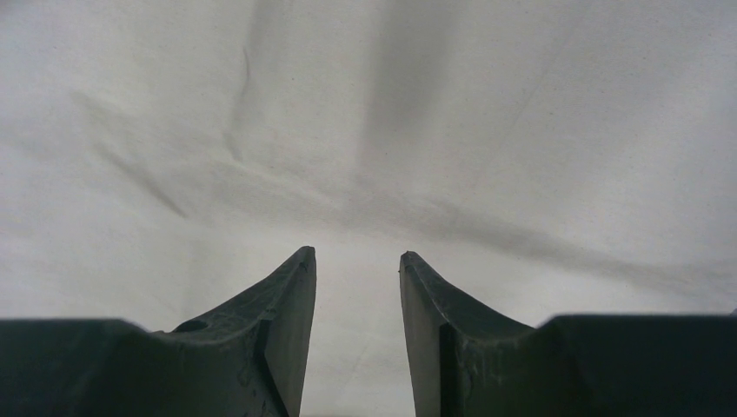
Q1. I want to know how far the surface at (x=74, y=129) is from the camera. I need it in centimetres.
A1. 21.2 cm

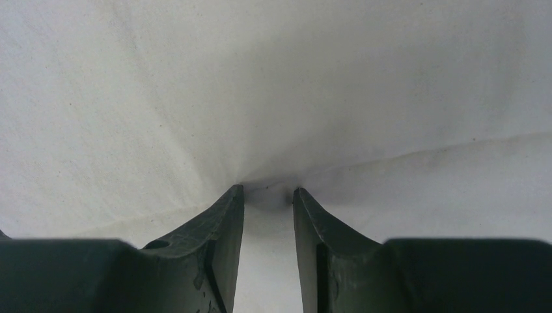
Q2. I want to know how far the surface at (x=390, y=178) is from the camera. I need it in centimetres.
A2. 13.6 cm

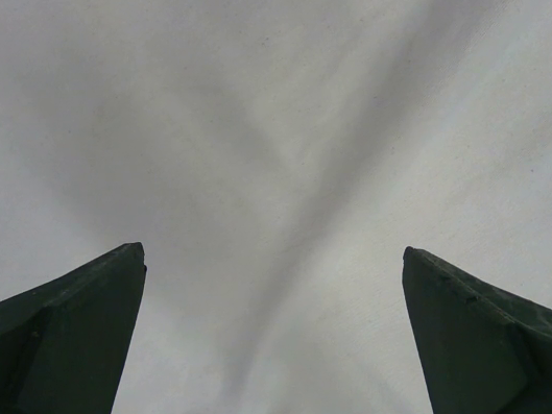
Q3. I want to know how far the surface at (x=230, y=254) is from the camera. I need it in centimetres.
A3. 24.8 cm

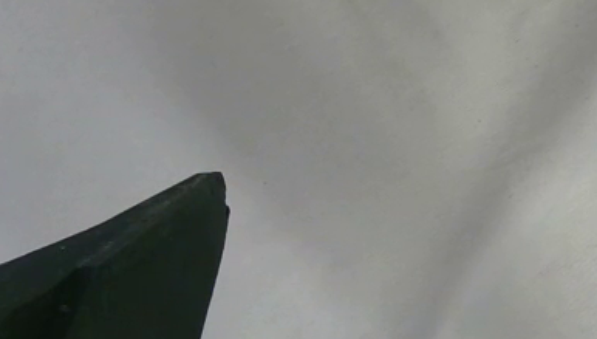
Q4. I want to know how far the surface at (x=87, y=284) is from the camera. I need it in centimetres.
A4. 9.6 cm

